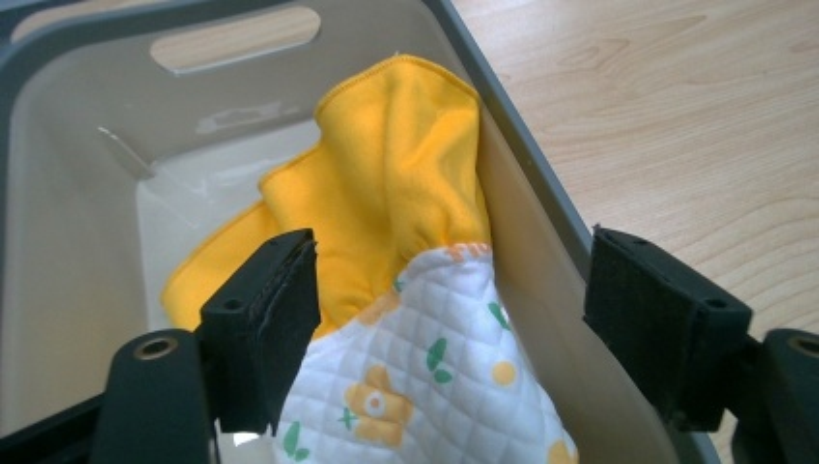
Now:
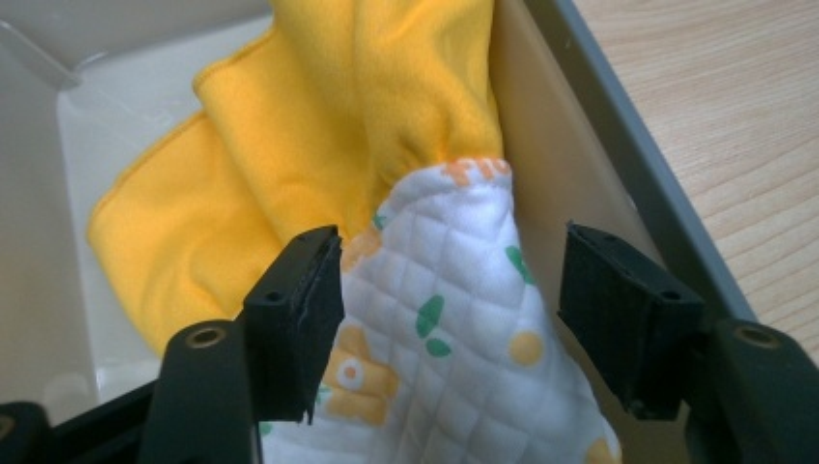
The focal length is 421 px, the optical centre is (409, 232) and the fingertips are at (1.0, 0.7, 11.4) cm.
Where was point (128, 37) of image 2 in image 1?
[197, 139]
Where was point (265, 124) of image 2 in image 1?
[310, 212]
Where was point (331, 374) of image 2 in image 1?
[358, 404]
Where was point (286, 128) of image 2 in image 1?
[326, 215]
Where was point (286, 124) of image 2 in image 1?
[326, 212]
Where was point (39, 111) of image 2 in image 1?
[123, 196]
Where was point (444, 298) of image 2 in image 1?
[446, 340]
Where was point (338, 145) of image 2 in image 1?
[366, 229]
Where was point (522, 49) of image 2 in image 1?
[501, 164]
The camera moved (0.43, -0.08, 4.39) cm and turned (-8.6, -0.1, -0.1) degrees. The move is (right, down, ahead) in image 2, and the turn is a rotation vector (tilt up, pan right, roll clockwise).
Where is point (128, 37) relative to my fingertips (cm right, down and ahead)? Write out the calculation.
Match in image 1: (197, 139)
Lens distortion: small
Corrected for the turn = (197, 139) rotated by (8.6, 0.1, 0.1) degrees = (188, 70)
Parallax in x = 188 - 128 = 60 px
Pixels from centre = 188 - 409 = -221 px
Depth = (focal length * move right - pixels from centre * move ahead) / parallax = (421 * 0.43 - (-221) * 4.39) / 60 = (181.03 - (-970.19)) / 60 = 1151.22 / 60 = 19.2 cm
Right of the camera ~ -13.0 cm
Down from the camera ~ -9.0 cm
From the fingertips = (right, down, depth) - fingertips = (-13.0, -9.0, 19.2) - (1.0, 0.7, 11.4) = (-14.0, -9.7, 7.8) cm
Is that point where the fingertips would close? no
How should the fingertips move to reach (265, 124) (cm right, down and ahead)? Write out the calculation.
Match in image 1: (310, 212)
Lens distortion: small
Corrected for the turn = (310, 212) rotated by (8.6, 0.1, 0.1) degrees = (309, 148)
Parallax in x = 309 - 265 = 44 px
Pixels from centre = 309 - 409 = -100 px
Depth = (focal length * move right - pixels from centre * move ahead) / parallax = (421 * 0.43 - (-100) * 4.39) / 44 = (181.03 - (-439)) / 44 = 620.03 / 44 = 14.1 cm
Right of the camera = (x - centre x) * depth / focal length = (265 - 409) * 14.1 / 421 = -4.8 cm
Down from the camera = (y - centre y) * depth / focal length = (124 - 232) * 14.1 / 421 = -3.6 cm
From the fingertips = (right, down, depth) - fingertips = (-4.8, -3.6, 14.1) - (1.0, 0.7, 11.4) = (-5.8, -4.3, 2.7) cm
Is that point where the fingertips would close? no
